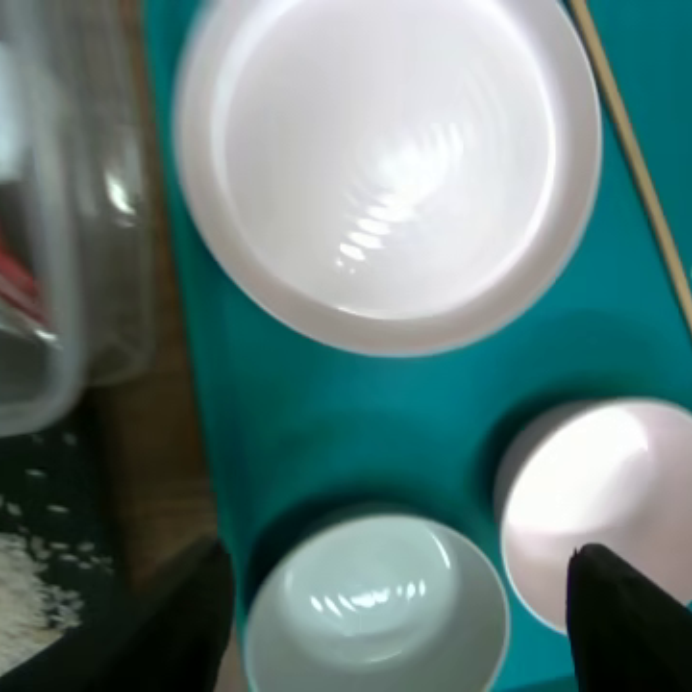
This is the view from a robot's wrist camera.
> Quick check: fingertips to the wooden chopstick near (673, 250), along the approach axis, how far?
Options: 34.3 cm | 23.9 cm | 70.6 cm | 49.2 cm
23.9 cm
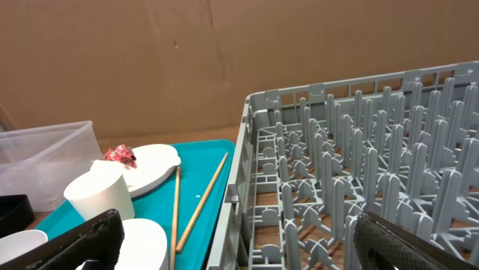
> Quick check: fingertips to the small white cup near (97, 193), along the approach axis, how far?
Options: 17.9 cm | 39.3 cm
17.9 cm
